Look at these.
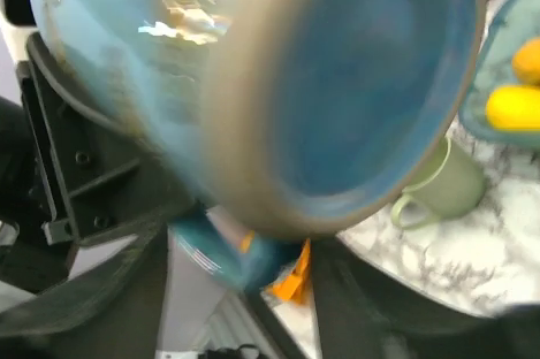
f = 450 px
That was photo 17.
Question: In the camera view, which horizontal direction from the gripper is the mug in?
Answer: right

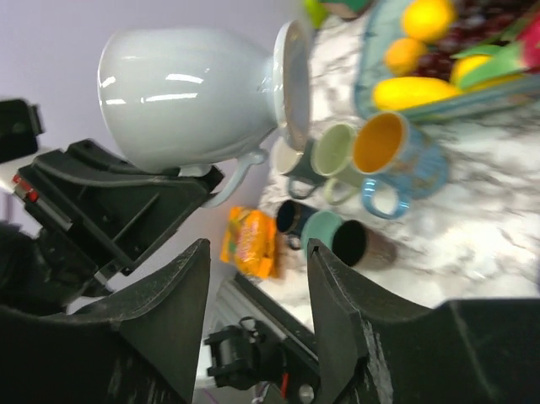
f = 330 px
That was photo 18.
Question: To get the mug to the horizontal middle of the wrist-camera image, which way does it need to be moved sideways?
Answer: left

